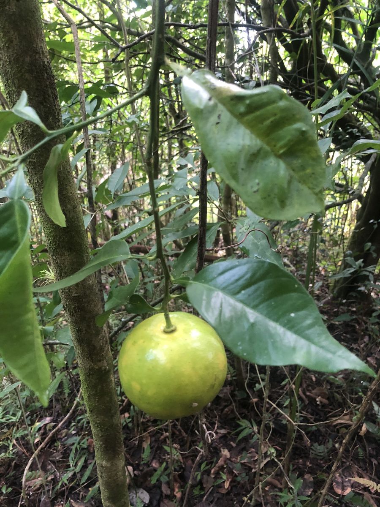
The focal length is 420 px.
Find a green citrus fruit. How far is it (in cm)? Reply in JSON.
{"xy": [172, 365], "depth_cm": 28.7}
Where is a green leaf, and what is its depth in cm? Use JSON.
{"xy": [267, 316], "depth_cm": 25.2}
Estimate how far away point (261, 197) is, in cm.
21.0
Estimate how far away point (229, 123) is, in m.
0.214
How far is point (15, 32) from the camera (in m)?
0.331
